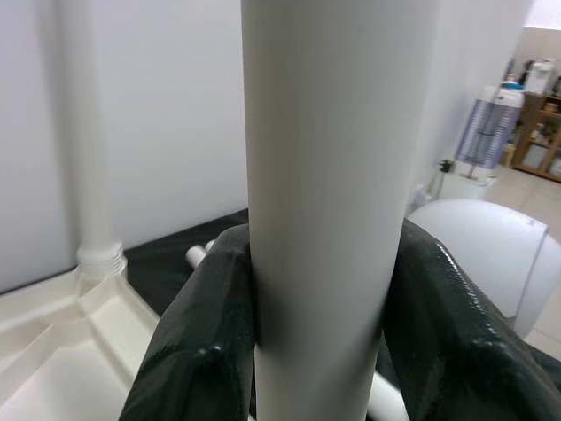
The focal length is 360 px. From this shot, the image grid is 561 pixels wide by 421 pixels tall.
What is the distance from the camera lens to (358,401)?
84 mm

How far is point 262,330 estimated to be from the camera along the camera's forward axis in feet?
0.263

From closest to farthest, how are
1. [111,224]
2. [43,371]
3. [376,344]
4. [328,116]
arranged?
[328,116] < [376,344] < [43,371] < [111,224]

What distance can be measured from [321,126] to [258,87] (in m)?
0.013

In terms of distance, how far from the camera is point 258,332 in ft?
0.270

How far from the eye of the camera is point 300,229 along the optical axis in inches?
2.54

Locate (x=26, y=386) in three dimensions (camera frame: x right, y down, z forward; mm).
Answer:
(-235, 163, 341)

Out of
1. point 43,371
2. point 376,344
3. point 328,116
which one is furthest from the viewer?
point 43,371

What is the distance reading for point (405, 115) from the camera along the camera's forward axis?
0.200 feet

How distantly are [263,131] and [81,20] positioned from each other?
1.334 feet

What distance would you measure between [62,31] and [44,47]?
0.079ft

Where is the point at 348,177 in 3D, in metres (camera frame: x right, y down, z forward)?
(0.011, -0.005, 0.061)

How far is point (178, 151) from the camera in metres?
0.521

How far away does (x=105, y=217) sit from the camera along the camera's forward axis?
1.501 ft

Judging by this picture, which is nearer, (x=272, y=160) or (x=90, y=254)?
(x=272, y=160)

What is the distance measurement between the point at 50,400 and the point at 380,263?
0.390 meters

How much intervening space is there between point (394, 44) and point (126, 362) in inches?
16.13

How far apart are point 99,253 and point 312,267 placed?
0.462 metres

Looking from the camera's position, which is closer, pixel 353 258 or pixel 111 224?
pixel 353 258

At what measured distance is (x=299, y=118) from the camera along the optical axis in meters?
0.059

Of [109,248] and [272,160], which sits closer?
[272,160]

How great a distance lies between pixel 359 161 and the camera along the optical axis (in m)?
0.060

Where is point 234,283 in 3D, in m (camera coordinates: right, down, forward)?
(-0.009, 0.014, 0.070)
